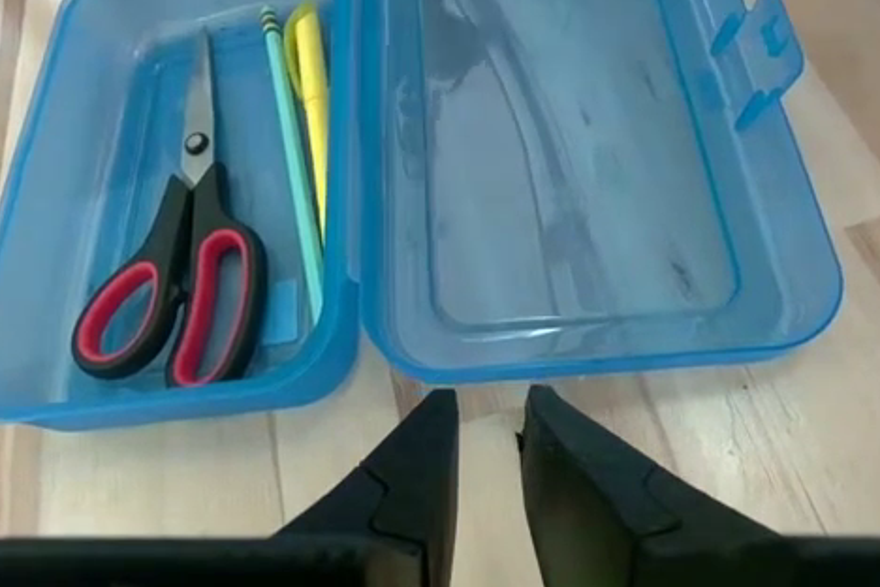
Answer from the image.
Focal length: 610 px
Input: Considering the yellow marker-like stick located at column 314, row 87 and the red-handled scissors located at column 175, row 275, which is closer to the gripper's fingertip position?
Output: The red-handled scissors
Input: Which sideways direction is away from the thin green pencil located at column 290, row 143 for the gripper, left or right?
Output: Right
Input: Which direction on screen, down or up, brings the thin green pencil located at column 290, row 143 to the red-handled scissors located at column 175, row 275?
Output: Down
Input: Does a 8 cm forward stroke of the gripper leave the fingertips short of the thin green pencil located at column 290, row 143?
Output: Yep
